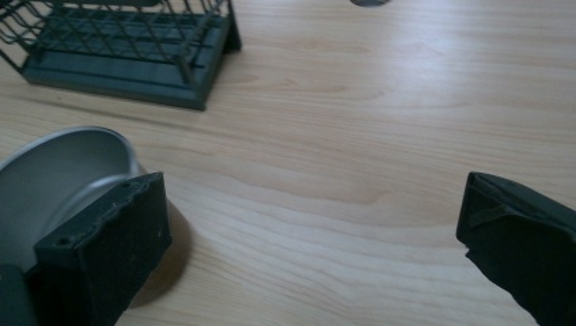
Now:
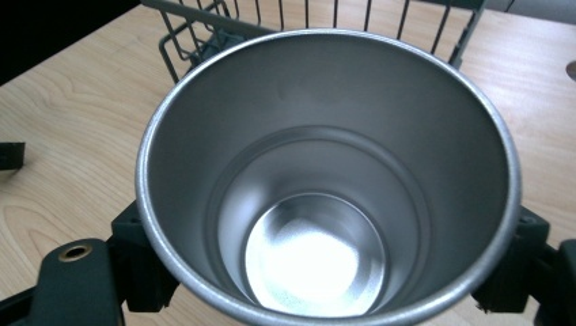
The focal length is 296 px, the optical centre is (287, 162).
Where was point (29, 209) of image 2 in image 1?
out of view
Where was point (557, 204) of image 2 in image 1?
[324, 89]
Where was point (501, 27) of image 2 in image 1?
out of view
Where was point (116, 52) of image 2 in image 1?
out of view
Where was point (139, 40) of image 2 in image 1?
out of view
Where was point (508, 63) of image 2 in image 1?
[308, 0]
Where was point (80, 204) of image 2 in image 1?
out of view
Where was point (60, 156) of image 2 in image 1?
out of view
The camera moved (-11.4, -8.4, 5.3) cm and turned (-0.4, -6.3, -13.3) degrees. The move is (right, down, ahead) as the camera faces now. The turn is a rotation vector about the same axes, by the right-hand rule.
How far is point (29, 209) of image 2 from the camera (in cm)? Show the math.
Same point in image 1: out of view, so can't triangulate
Depth ≈ 24.0 cm
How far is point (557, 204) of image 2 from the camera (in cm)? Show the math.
Same point in image 1: (324, 89)
Lens distortion: small
With the camera's turn undone = (324, 89) rotated by (0.4, 6.3, 13.3) degrees = (374, 100)
Disparity in x = 374 - 557 = -183 px
Pixels from centre = 374 - 287 = 87 px
Depth = (focal length × move right - pixels from centre × move ahead) / disparity = (296 × (-11.4) - 87 × 5.3) / (-183) = (-3374.4 - 461.1) / (-183) = -3835.5 / (-183) = 21.0 cm
